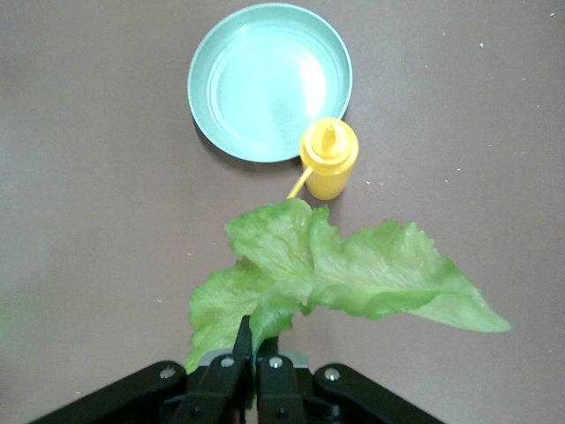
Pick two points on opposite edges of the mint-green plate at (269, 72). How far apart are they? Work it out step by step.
Physical size ≈ 19.7 cm
Edge pixels: (205, 134), (330, 26)
Size in the image = √((330 − 205)² + (134 − 26)²) = 165 px
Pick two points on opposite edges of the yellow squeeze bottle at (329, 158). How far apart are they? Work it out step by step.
Physical size ≈ 4.3 cm
Edge pixels: (301, 158), (356, 158)
Size in the image = 356 − 301 = 55 px
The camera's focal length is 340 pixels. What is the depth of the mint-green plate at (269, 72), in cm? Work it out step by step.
Depth = focal length × physical size ÷ size in the image = 340 × 19.7 ÷ 165 = 40.6 cm
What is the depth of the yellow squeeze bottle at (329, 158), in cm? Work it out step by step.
Depth = focal length × physical size ÷ size in the image = 340 × 4.3 ÷ 55 = 26.6 cm
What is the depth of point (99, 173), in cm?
44.5
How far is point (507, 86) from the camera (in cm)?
39.9
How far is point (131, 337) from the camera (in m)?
0.42
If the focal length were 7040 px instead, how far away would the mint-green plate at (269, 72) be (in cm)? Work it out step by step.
Depth = focal length × physical size ÷ size in the image = 7040 × 19.7 ÷ 165 = 840.5 cm
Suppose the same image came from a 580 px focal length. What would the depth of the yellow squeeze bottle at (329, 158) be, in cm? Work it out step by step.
Depth = focal length × physical size ÷ size in the image = 580 × 4.3 ÷ 55 = 45.3 cm
